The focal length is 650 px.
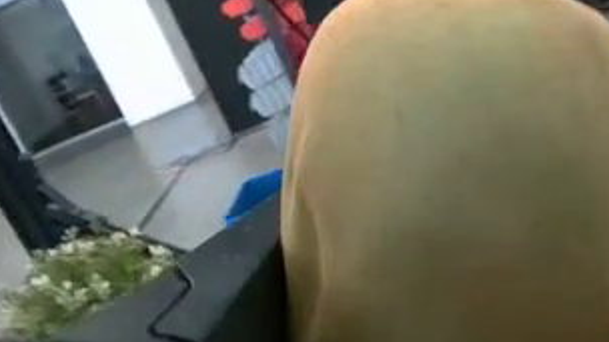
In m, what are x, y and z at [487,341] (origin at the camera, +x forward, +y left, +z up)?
(0.072, -0.020, -0.019)

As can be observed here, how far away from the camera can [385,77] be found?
68 mm

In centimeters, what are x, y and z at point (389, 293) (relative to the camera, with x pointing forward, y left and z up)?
(7.2, -1.0, -1.3)

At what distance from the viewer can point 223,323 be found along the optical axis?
6.6 cm

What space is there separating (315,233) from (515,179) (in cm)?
2.3

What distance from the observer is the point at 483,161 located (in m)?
0.066

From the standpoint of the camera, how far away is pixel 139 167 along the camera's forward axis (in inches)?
200.56

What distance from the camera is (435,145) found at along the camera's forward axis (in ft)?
0.219

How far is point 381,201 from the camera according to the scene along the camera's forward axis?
70 mm

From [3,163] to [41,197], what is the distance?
4.9 cm

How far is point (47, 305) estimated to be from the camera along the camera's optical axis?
0.578 meters

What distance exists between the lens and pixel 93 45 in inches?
195.37

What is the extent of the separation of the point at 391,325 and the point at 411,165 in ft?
0.061

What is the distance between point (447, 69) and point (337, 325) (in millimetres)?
32

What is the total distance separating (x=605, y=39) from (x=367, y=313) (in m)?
0.041

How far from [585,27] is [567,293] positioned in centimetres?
2.9

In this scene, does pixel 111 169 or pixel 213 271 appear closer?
pixel 213 271

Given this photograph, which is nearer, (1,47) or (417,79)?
(417,79)

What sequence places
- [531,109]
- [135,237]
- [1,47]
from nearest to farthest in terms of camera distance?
[531,109], [135,237], [1,47]

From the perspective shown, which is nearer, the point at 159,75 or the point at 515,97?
the point at 515,97

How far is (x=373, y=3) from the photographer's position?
0.239 ft

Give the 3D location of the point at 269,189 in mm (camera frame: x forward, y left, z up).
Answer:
(2663, 131, -66)

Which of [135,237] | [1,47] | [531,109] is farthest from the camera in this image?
[1,47]
